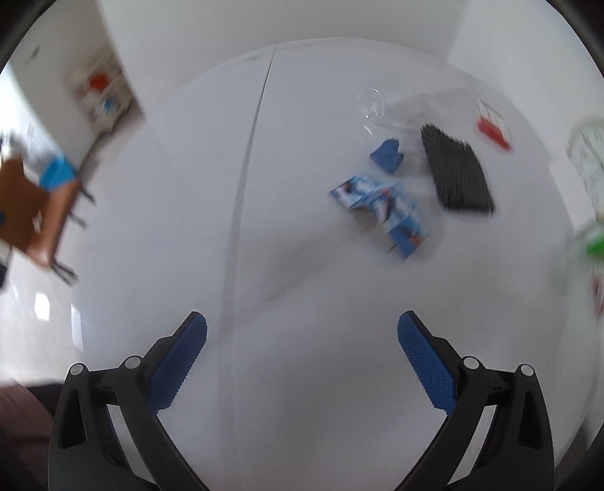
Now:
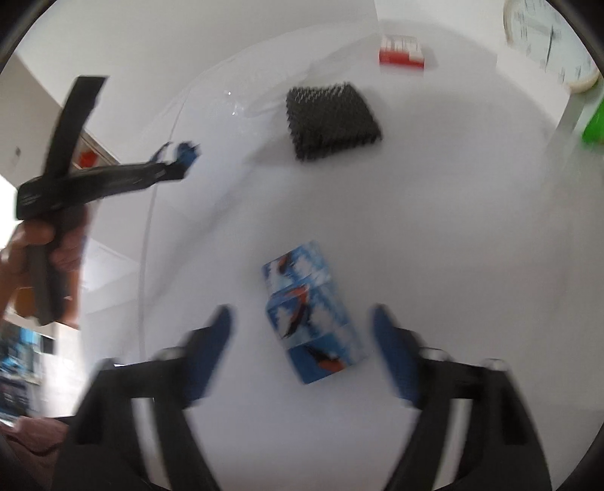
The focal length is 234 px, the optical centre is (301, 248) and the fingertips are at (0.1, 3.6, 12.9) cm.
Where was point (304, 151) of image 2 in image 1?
[450, 202]
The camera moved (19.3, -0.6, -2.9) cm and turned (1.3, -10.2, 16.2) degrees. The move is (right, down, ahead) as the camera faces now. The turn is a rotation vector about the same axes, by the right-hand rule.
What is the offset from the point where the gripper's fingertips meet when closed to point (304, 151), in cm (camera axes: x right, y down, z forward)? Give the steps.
Same point in image 1: (450, 202)
Lens distortion: too large to triangulate
Estimated depth: about 22.9 cm
Right of the camera: about 0.4 cm
Down from the camera: about -10.1 cm
From the fingertips = (right, down, depth) - fingertips = (0.4, -10.1, 22.9) - (0.1, 3.6, 12.9) = (0.3, -13.7, 10.0) cm
Would the fingertips close on that exact spot? no
